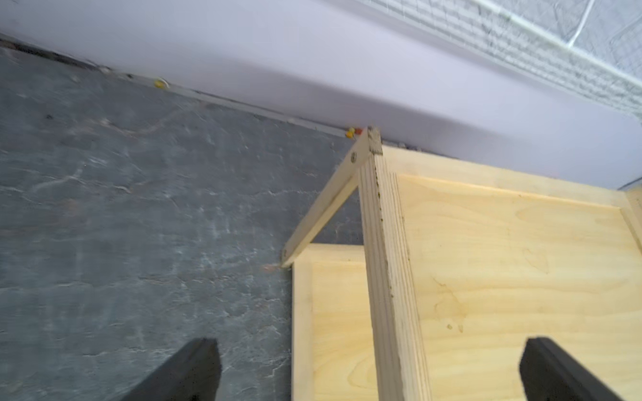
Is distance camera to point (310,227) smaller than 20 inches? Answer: yes
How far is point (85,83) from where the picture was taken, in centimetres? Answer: 39.3 centimetres.
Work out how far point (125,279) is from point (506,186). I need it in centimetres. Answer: It's about 34.5 centimetres.
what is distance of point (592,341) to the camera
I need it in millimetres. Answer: That's 201 millimetres.
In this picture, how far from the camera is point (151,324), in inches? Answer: The camera is 12.8 inches from point (151,324).
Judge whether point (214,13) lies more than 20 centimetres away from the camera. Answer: yes
